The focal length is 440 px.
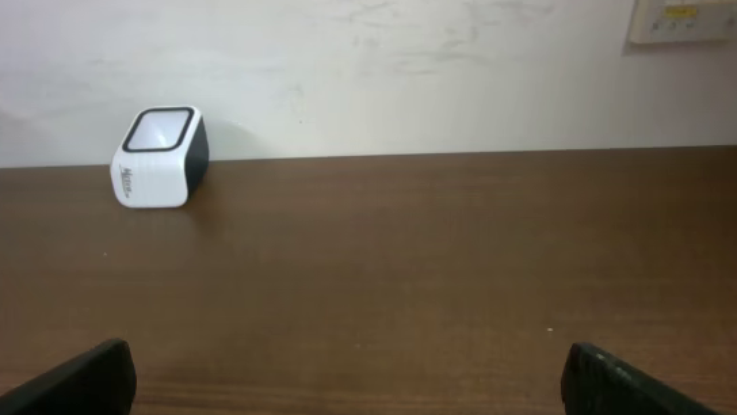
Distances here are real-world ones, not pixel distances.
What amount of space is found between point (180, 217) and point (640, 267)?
0.464 metres

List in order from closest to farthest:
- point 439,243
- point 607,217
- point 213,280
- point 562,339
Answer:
point 562,339
point 213,280
point 439,243
point 607,217

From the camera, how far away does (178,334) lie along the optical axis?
0.335 m

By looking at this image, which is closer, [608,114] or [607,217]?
[607,217]

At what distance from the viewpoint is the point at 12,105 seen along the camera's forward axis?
0.594 m

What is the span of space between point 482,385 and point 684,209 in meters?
0.339

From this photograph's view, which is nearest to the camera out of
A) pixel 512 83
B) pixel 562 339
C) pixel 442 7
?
pixel 562 339

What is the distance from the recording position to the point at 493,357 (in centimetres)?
31.1

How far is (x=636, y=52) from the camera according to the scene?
563 millimetres

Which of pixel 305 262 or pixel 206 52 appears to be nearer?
pixel 305 262

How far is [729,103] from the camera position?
59.7cm

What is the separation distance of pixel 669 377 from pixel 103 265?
47.5 centimetres

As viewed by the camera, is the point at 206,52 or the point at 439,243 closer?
the point at 439,243

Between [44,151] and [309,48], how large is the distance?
1.424ft

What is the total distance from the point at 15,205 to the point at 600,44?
2.510ft

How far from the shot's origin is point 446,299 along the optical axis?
365 millimetres

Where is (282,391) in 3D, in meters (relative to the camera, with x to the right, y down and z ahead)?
(-0.057, 0.122, 0.289)

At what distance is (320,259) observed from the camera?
16.42 inches

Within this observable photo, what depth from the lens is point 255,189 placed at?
548 mm

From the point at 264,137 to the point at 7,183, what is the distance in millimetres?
368

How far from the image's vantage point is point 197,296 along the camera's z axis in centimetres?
37.3

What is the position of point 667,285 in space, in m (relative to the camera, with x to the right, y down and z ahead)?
(0.247, 0.064, 0.375)

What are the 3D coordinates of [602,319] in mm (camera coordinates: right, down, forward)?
(176, 85, 342)
